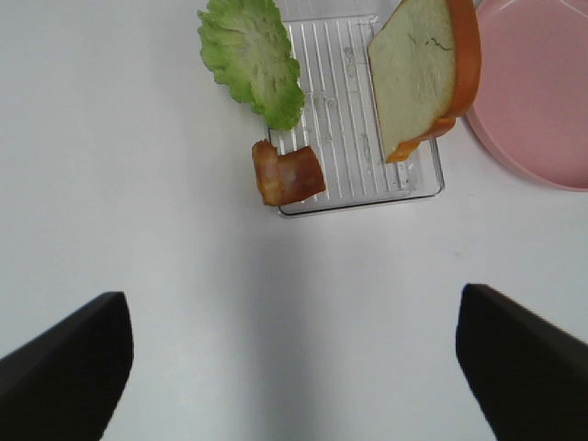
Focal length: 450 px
tool-frame move to the bread located at 425,57:
3.7 in right; 2.1 in up; 8.8 in forward
